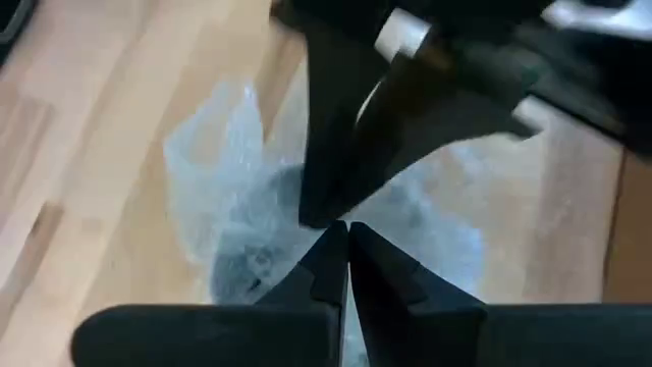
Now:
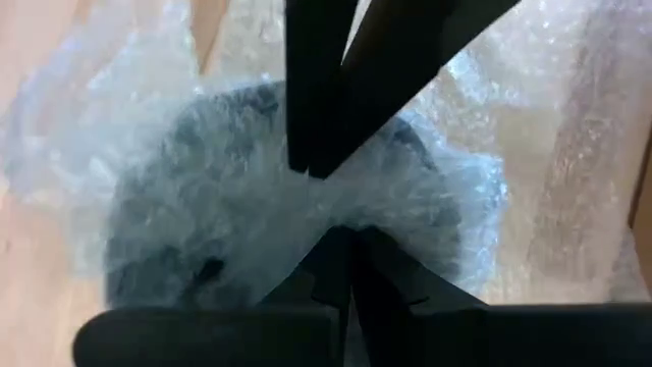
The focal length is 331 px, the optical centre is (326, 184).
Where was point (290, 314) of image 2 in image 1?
on the gripper
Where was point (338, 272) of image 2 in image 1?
on the gripper
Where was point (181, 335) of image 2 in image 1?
on the gripper
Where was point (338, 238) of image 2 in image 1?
on the gripper
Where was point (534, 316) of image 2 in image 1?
on the gripper
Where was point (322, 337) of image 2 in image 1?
on the gripper
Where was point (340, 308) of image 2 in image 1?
on the gripper
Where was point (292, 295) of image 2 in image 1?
on the gripper
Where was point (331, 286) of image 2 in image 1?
on the gripper
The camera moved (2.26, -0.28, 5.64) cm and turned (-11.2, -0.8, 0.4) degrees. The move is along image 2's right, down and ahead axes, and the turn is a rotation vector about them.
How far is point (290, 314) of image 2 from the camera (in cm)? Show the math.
Match in image 1: it moves with the camera, so can't triangulate
Depth ~ 3.5 cm
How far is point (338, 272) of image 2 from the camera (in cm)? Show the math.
Match in image 1: it moves with the camera, so can't triangulate
Depth ~ 7.1 cm
